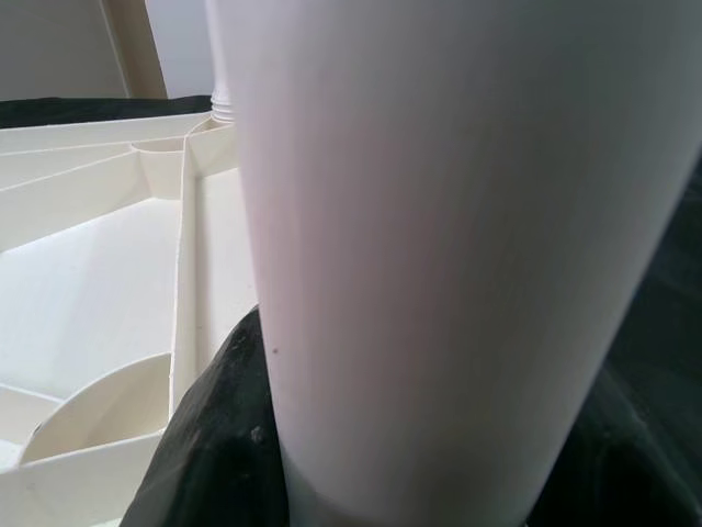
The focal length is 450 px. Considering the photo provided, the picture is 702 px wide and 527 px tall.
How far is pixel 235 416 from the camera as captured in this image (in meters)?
0.058

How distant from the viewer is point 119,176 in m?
0.317

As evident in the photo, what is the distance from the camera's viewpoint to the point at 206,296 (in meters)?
0.208

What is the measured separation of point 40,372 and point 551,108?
21.5cm

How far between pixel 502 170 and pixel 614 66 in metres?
0.013

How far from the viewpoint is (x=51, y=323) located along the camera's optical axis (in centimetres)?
21.8

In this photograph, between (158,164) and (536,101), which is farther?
(158,164)

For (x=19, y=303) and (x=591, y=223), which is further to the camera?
(x=19, y=303)

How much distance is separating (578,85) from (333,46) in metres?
0.023

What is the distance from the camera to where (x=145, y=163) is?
324 mm

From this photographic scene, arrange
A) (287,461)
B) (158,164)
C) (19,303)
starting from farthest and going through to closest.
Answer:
(158,164)
(19,303)
(287,461)

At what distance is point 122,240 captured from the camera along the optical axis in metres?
0.291

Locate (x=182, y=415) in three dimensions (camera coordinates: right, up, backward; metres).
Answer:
(-0.023, -0.021, -0.061)

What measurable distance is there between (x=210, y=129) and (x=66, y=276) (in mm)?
149

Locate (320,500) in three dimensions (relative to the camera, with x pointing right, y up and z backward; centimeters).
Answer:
(-0.4, -3.2, -5.9)

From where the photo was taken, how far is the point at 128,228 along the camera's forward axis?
304 millimetres

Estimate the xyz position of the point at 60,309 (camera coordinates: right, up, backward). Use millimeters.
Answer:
(-151, -25, -229)

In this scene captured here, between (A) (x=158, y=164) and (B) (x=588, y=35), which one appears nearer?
(B) (x=588, y=35)

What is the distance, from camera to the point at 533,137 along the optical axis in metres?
0.042

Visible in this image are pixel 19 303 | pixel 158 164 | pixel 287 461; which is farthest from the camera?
pixel 158 164

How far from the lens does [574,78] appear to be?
40mm

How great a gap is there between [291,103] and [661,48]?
1.36 inches
